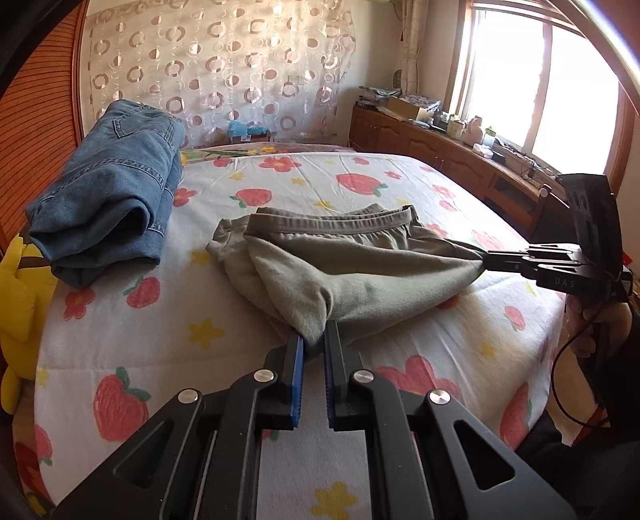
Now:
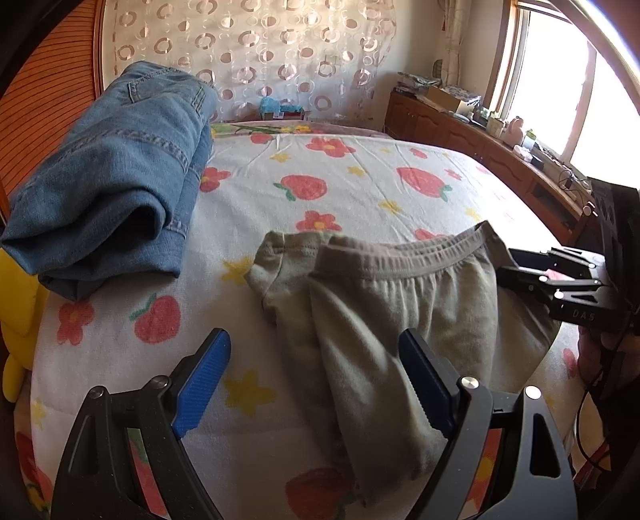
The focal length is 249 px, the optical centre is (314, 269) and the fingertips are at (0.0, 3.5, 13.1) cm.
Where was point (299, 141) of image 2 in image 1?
[253, 162]
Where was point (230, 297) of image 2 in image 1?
[197, 274]
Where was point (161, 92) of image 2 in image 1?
[140, 129]
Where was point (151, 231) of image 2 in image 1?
[139, 229]
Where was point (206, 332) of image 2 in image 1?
[179, 296]
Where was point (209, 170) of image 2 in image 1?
[180, 190]
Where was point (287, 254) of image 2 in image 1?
[233, 231]
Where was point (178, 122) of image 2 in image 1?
[155, 153]
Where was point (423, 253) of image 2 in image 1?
[336, 219]
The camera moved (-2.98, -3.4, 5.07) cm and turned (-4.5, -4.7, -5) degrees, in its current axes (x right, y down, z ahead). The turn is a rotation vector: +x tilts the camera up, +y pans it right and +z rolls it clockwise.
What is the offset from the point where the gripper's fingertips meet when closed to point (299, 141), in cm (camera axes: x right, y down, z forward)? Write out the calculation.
Match in image 1: (253, 162)
Lens distortion: too large to triangulate
Depth by eye ≈ 29.7 cm
Right of the camera ≈ -2.0 cm
Down from the camera ≈ -17.0 cm
Offset = (right, down, depth) - fingertips = (-2.0, -17.0, 29.7) - (0.0, 3.5, 13.1) = (-2.0, -20.5, 16.6) cm
Between the fingers? no
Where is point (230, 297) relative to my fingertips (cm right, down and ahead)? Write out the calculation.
Match in image 1: (197, 274)
Lens distortion: small
Without the rotation = (197, 274) rotated by (4.5, 4.7, 5) degrees = (222, 246)
Disparity in y = 246 - 297 = -51 px
Pixels from centre = 246 - 269 = -23 px
Depth = (focal length · move down - pixels from centre · move ahead) / disparity = (249 · (-3.4) - (-23) · 5.07) / (-51) = (-846.6 - (-116.61)) / (-51) = -729.99 / (-51) = 14.3 cm
Right of the camera ≈ -5.0 cm
Down from the camera ≈ 1.7 cm
Offset = (right, down, depth) - fingertips = (-5.0, 1.7, 14.3) - (0.0, 3.5, 13.1) = (-5.0, -1.8, 1.2) cm
Between the fingers? no
